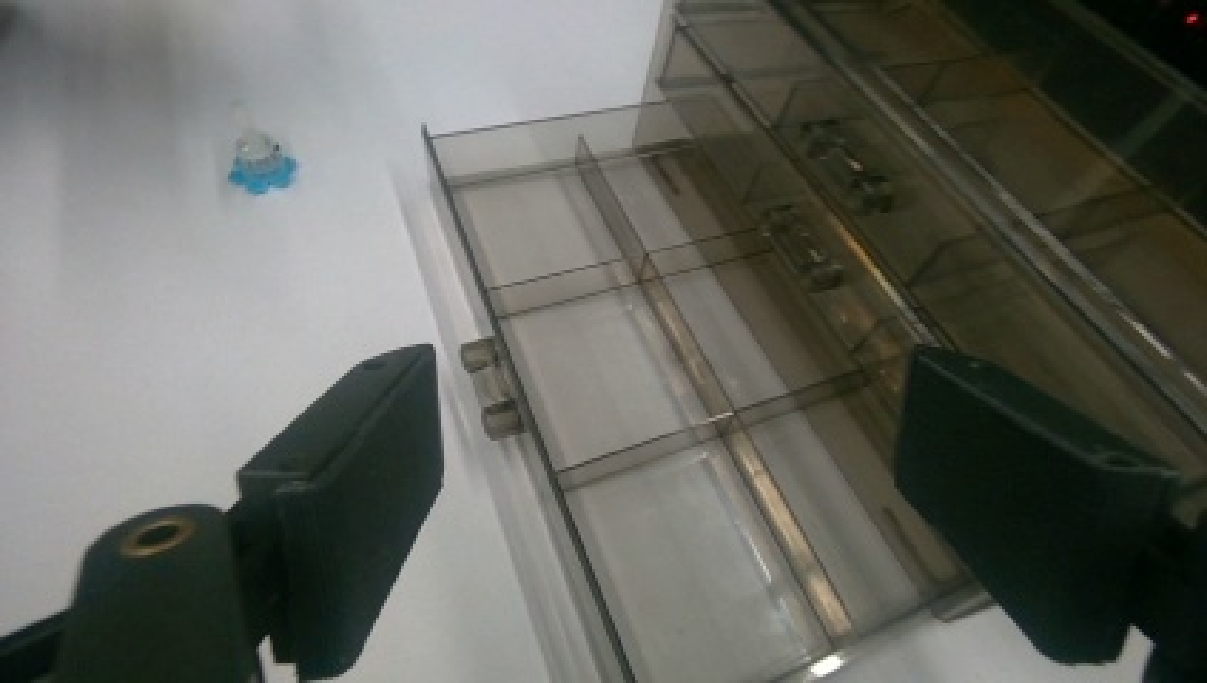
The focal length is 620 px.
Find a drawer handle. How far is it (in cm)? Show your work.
Location: (479, 351)
Edges: (476, 340), (508, 437)
Apparent size = √((508 − 476)² + (437 − 340)²) = 102 px
Real size ≈ 3.4 cm
Depth = focal length × real size ÷ apparent size = 620 × 3.4 ÷ 102 = 20.7 cm
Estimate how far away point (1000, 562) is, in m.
0.08
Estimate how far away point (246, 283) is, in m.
0.23
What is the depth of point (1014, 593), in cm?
7.4
